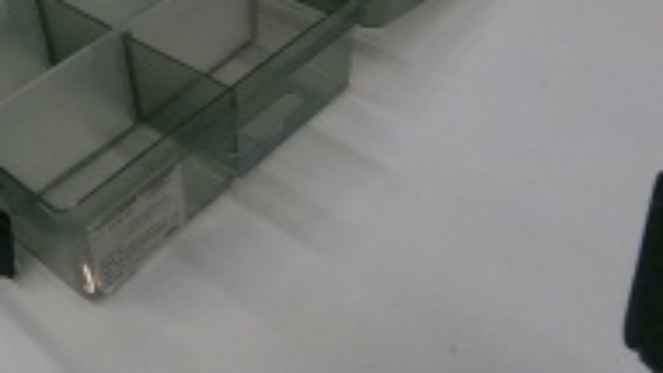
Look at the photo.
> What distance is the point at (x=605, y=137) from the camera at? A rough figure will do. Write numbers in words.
twenty-seven centimetres
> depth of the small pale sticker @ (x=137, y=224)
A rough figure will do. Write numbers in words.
twenty-one centimetres
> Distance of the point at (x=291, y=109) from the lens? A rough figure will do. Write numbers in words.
twenty-two centimetres
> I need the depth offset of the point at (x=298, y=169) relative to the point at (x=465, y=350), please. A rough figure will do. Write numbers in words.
four centimetres
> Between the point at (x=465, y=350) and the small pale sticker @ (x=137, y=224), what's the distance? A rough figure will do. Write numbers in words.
nine centimetres
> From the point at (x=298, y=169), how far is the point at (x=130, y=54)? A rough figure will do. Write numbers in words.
seven centimetres
